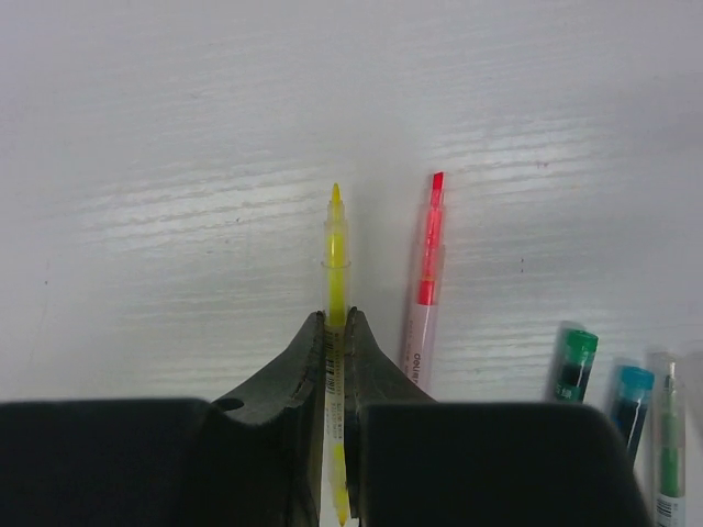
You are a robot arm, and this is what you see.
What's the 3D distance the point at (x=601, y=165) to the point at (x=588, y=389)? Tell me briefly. I'd say 8.1 cm.
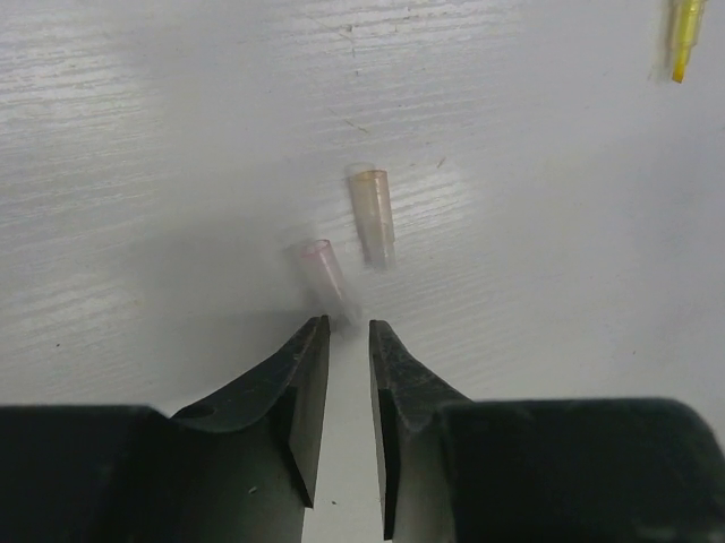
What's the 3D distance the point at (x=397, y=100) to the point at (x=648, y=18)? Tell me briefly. I'd say 9.3 cm.
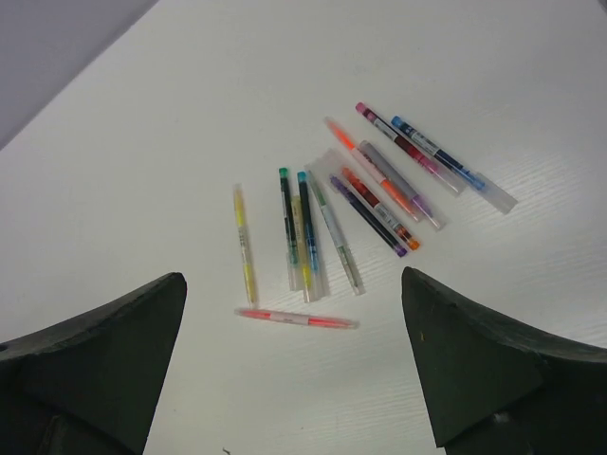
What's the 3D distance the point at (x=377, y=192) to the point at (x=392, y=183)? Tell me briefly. I'd say 1.7 cm.
